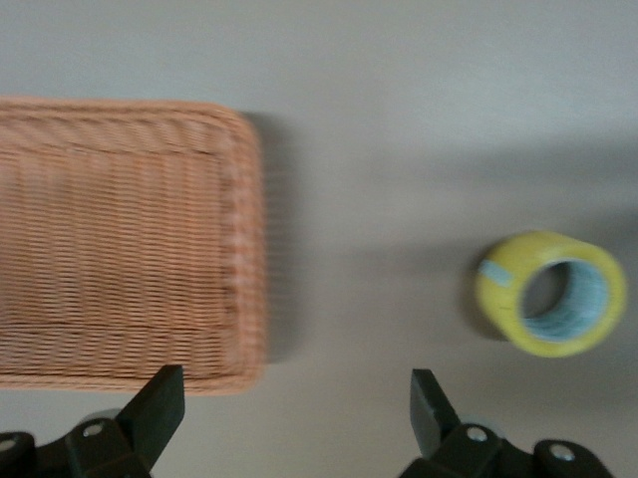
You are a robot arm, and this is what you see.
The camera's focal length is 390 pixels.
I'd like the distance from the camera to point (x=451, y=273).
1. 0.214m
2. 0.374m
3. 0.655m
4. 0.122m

2

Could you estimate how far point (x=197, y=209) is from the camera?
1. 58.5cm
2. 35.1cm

2

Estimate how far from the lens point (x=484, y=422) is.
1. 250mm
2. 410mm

2

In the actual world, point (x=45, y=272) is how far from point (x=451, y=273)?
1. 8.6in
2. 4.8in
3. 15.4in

3

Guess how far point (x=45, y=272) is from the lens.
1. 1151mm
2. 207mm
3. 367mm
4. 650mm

3

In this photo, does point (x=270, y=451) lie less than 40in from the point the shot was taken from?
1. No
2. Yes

2

